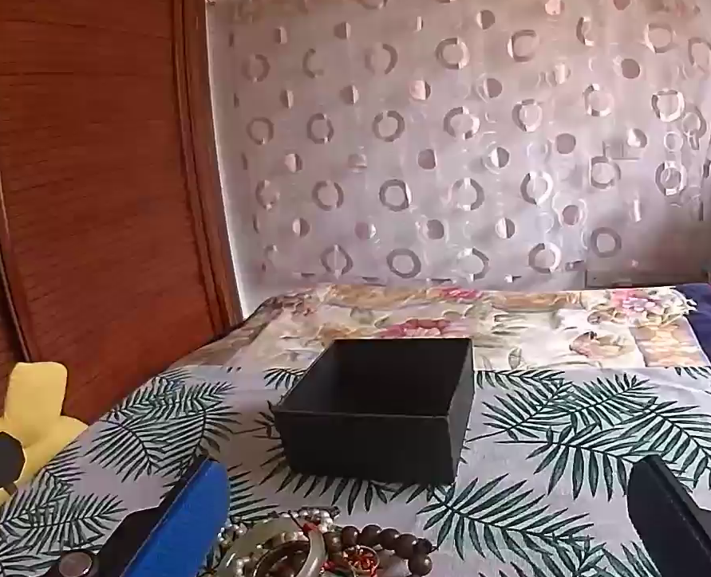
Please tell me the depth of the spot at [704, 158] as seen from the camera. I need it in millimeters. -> Roughly 1706 millimeters.
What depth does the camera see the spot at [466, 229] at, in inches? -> Roughly 85.4 inches.
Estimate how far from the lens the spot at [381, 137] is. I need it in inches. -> Roughly 84.9 inches.
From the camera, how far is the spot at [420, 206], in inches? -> Roughly 86.5 inches.
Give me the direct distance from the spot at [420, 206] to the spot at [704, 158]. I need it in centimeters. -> Roughly 132.4 centimeters.
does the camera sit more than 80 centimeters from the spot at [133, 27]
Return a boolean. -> True
